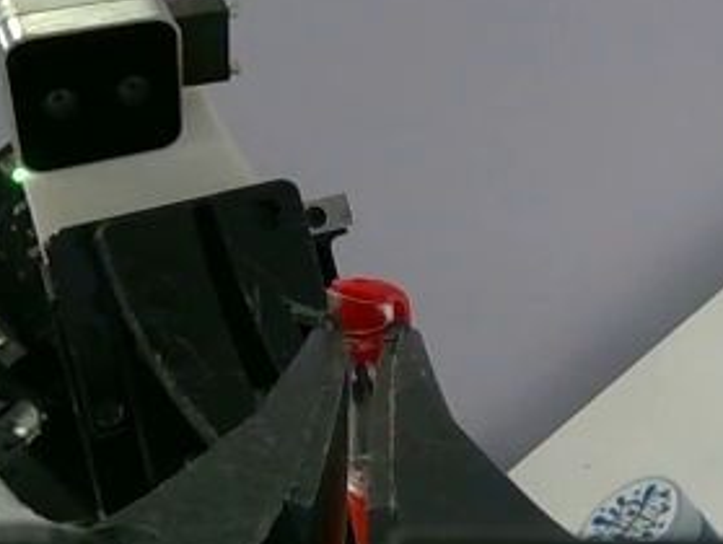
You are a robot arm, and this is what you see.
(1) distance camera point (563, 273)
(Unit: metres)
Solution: Roughly 0.820 m.
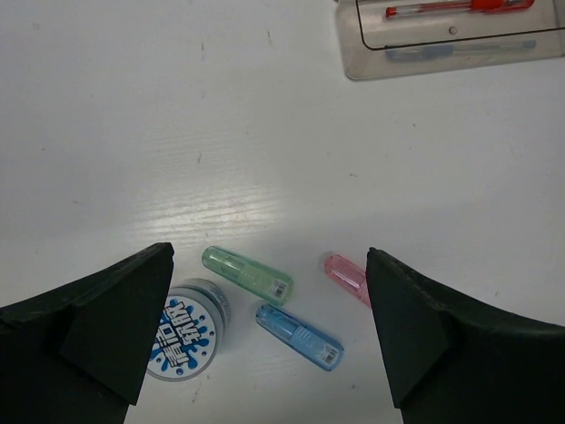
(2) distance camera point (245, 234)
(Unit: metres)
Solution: Roughly 0.325 m.
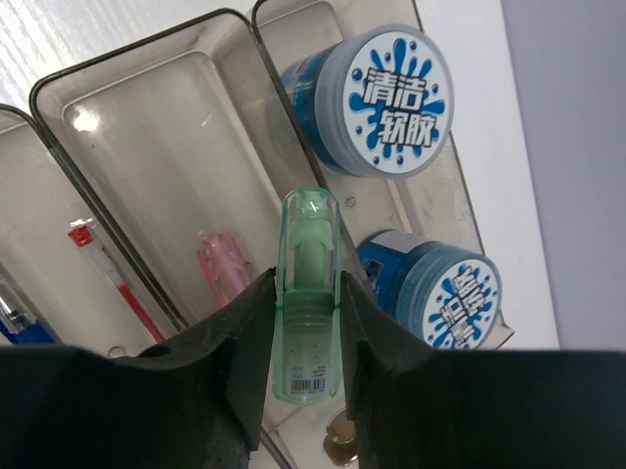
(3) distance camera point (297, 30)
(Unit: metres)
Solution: Roughly 0.207 m.
